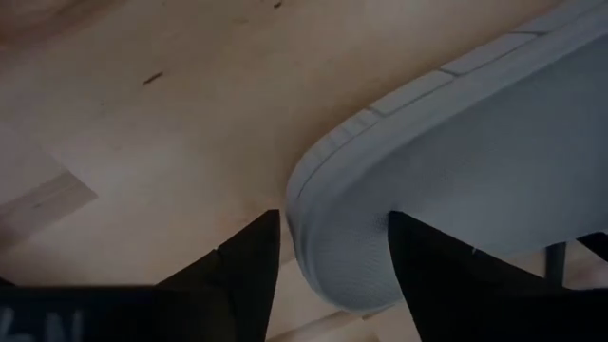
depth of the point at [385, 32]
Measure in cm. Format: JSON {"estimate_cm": 9.5}
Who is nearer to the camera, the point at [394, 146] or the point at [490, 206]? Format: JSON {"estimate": "point at [394, 146]"}
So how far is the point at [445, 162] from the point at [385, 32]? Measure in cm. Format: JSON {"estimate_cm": 4.4}
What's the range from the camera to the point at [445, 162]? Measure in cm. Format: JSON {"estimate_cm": 9.2}
